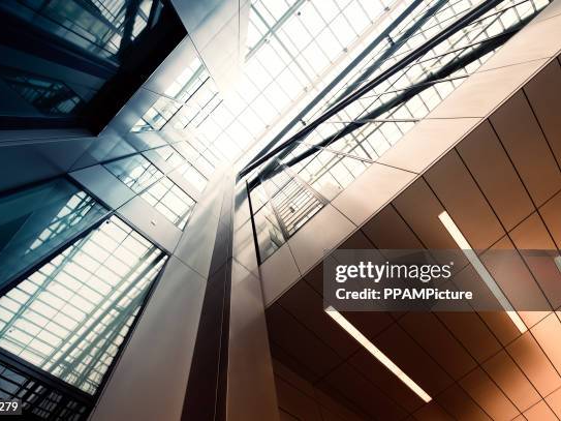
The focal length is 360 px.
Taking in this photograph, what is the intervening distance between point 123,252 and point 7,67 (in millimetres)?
4067

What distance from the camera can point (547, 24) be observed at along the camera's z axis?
633cm

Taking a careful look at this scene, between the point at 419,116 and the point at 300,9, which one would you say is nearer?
the point at 419,116

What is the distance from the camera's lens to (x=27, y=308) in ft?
12.9

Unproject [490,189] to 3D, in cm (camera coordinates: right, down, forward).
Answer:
(350, -34, 616)

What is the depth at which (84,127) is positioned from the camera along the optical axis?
5.80 metres

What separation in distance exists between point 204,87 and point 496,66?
22.5 feet

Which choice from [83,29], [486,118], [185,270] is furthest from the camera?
[185,270]

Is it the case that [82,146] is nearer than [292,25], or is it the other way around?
[82,146]

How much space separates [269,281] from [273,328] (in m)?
0.93

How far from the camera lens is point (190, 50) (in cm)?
682

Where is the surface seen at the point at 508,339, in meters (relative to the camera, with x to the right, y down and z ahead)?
(4.92, 2.79, 7.98)

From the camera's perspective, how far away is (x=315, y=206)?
8.77 m

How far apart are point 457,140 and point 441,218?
1.37m

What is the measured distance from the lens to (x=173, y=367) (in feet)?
11.1

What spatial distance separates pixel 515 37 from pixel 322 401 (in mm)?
8196

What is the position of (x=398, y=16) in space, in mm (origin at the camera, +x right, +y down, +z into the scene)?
(8165, -13507, 25406)

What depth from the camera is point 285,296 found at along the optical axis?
22.6 ft

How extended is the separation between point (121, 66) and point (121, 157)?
8.64ft

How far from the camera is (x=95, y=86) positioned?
17.7 ft

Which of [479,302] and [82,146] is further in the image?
[479,302]

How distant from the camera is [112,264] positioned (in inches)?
233

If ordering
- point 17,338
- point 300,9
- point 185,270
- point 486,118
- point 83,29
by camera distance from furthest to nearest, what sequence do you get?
point 300,9, point 185,270, point 486,118, point 83,29, point 17,338
